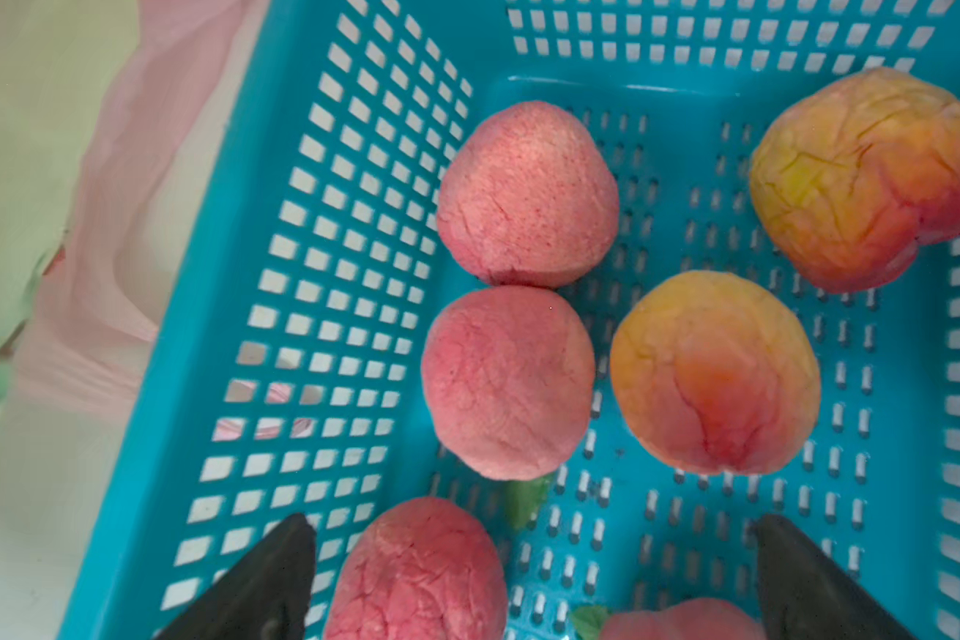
Input: If the wrist camera were aimed at the orange peach located at 713,370, which way should it pan to aim at the pink peach located at 413,603, left or right?
Output: Left.
Input: To carry something from the pink peach located at 413,603 over to the orange peach located at 713,370, which direction in the camera image does the arm travel, left or right?
Output: Right.
